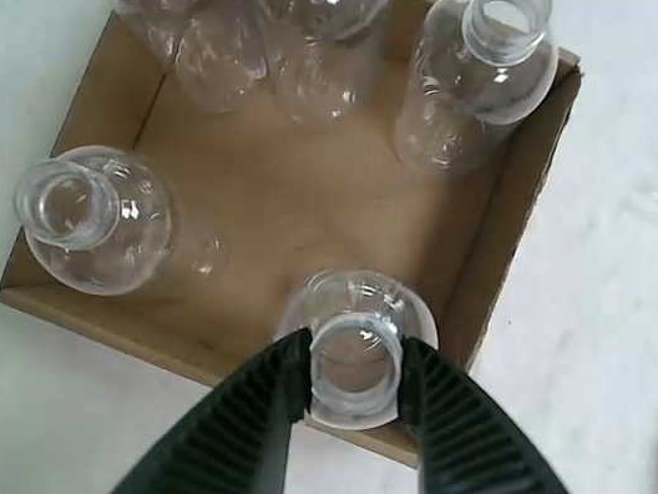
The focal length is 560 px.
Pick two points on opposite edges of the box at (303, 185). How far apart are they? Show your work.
Real span ≈ 16.3 cm
Edges: (76, 94), (508, 267)
Span in the image = √((508 - 76)² + (267 - 94)²) = 465 px
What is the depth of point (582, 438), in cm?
25.6
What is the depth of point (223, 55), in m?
0.23
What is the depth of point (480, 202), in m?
0.26
